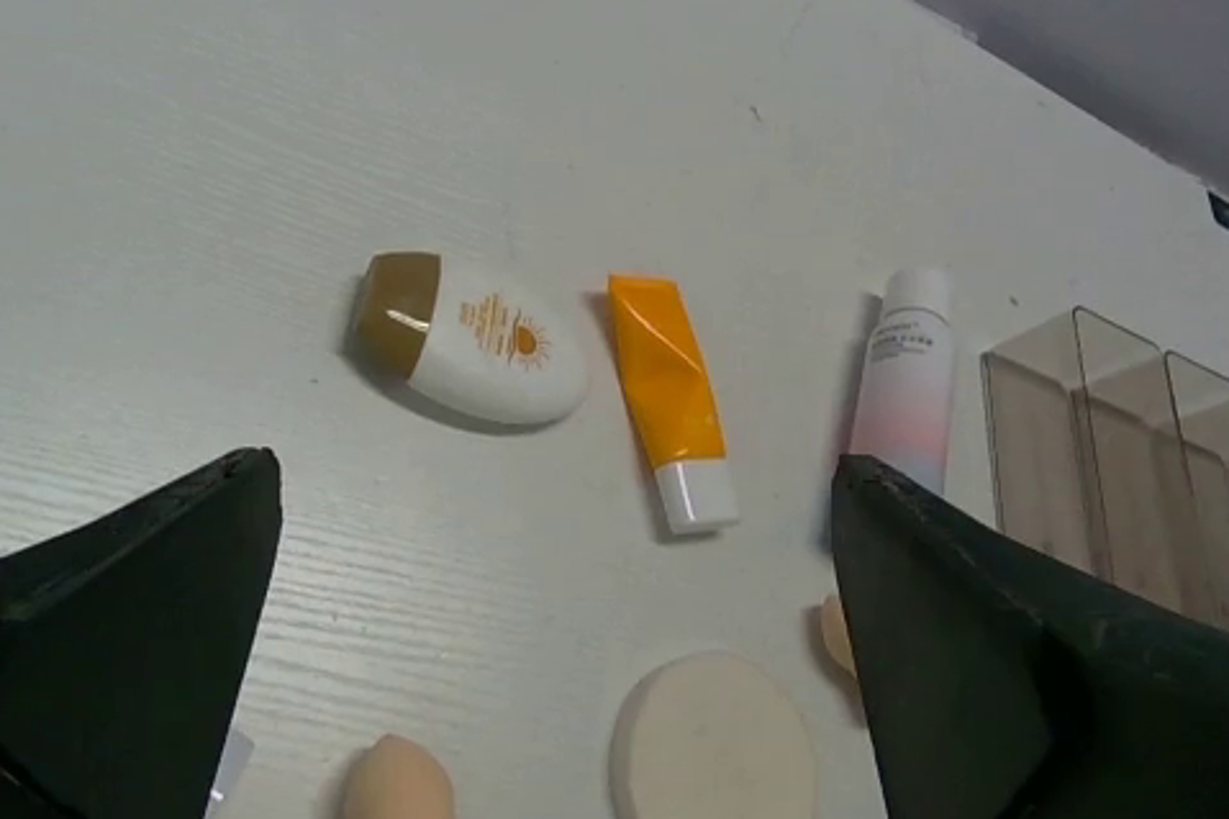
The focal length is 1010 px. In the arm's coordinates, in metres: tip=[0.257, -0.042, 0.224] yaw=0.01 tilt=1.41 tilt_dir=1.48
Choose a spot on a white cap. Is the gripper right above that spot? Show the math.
White cap: at (699, 494)
Going straight down, the gripper lands at: (215, 698)
Offset right in the image ~ 0.171 m
Offset up in the image ~ 0.094 m
Image right, in the arm's axes = (cos(yaw), sin(yaw)) = (cos(0.01), sin(0.01)) = (1.000, 0.010)
Image up, in the arm's axes = (-sin(yaw), cos(yaw)) = (-0.010, 1.000)
Move = offset right * image right + offset up * image up = 0.171 * (1.000, 0.010) + 0.094 * (-0.010, 1.000) = (0.170, 0.096) m
Target = tip + move = (0.257, -0.042) + (0.170, 0.096) = (0.427, 0.054) m
Distance to move = sqrt(0.170**2 + 0.096**2) = 0.195 m
Lined up (within 0.02 m)? 0.195 >= 0.02, so no
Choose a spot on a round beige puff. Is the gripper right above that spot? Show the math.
Round beige puff: at (711, 748)
Going straight down, the gripper lands at: (215, 698)
Offset right in the image ~ 0.180 m
Offset up in the image ~ -0.003 m
Image right, in the arm's axes = (cos(yaw), sin(yaw)) = (cos(0.01), sin(0.01)) = (1.000, 0.010)
Image up, in the arm's axes = (-sin(yaw), cos(yaw)) = (-0.010, 1.000)
Move = offset right * image right + offset up * image up = 0.180 * (1.000, 0.010) + (-0.003) * (-0.010, 1.000) = (0.180, -0.001) m
Target = tip + move = (0.257, -0.042) + (0.180, -0.001) = (0.437, -0.043) m
Distance to move = sqrt(0.180**2 + (-0.001)**2) = 0.180 m
Lined up (within 0.02 m)? 0.180 >= 0.02, so no
